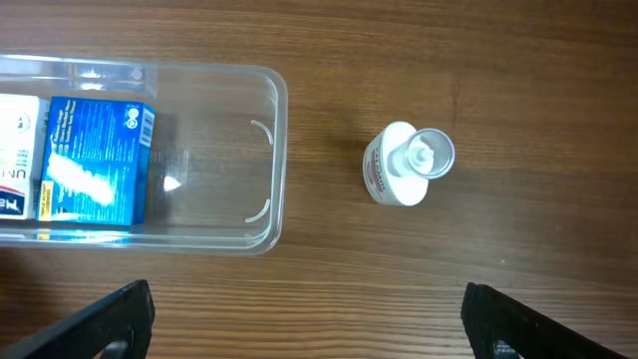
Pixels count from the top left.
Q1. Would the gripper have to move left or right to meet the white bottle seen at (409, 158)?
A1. Right.

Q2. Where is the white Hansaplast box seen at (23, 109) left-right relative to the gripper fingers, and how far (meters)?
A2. Left by 0.252m.

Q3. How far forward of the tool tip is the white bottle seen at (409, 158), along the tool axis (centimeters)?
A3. 11.1cm.

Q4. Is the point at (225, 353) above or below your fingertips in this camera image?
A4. Below.

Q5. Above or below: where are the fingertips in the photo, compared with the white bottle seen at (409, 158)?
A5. Below.

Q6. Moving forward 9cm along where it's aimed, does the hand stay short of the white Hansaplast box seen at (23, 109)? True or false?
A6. True.

